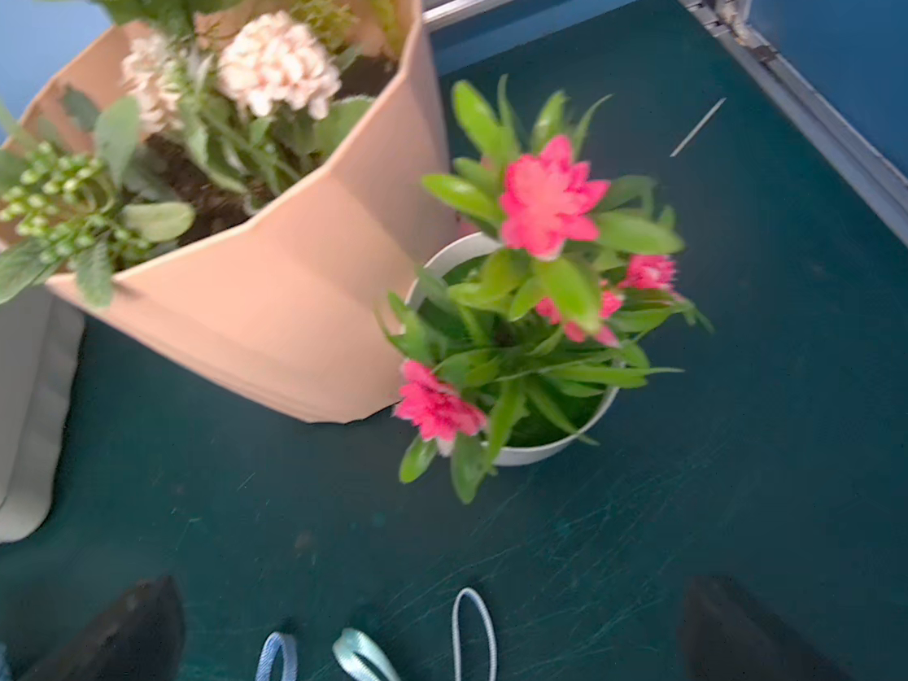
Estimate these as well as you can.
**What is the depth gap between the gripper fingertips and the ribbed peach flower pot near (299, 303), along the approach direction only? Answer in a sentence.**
The fingertips would come level with the ribbed peach flower pot near (299, 303) after a forward move of 13.7 centimeters.

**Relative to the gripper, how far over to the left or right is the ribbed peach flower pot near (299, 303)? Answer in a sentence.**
To line the gripper up with the ribbed peach flower pot near (299, 303), it needs to move 5.1 centimeters left.

